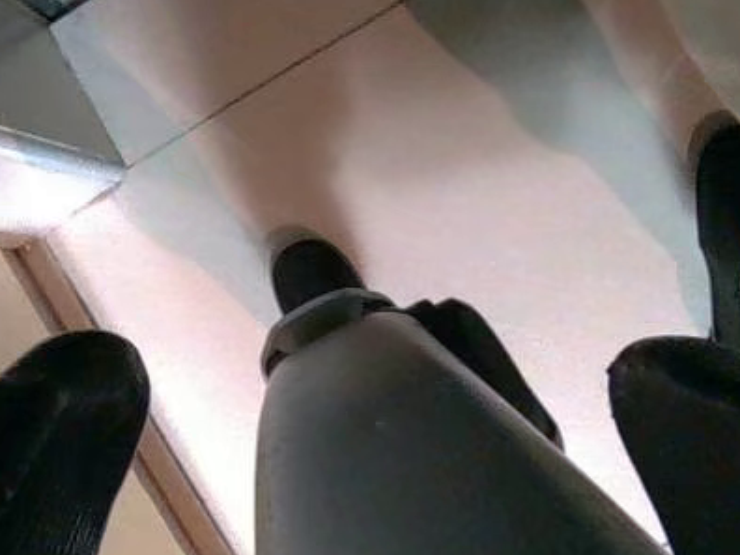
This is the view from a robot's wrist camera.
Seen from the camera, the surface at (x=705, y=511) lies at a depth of 87 mm.
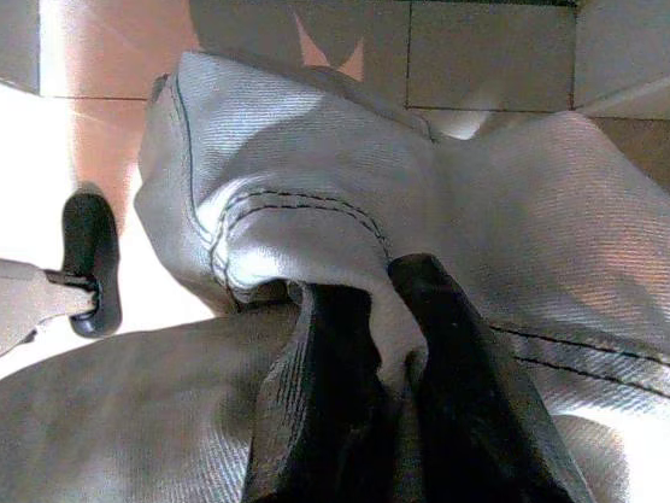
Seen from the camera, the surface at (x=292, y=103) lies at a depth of 119 mm.
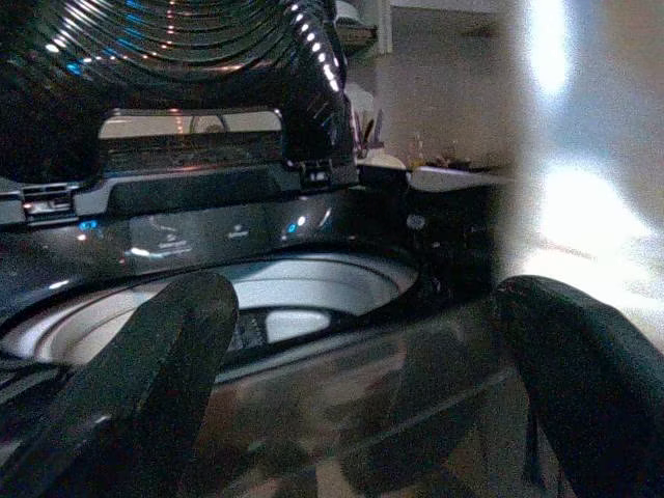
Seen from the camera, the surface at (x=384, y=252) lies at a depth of 599 mm.
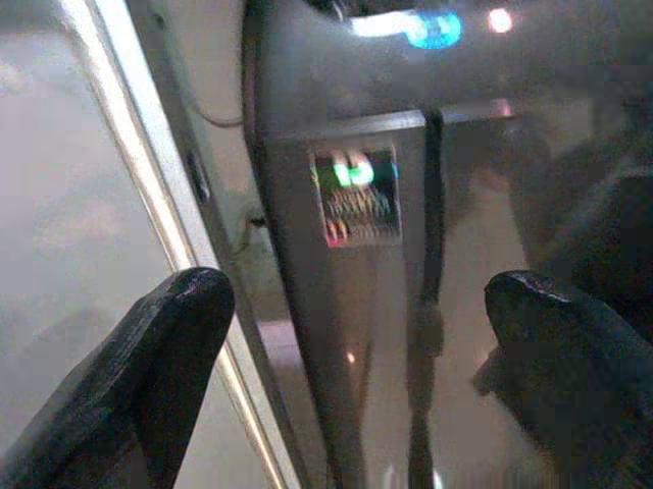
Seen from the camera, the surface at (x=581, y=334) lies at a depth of 70 mm.
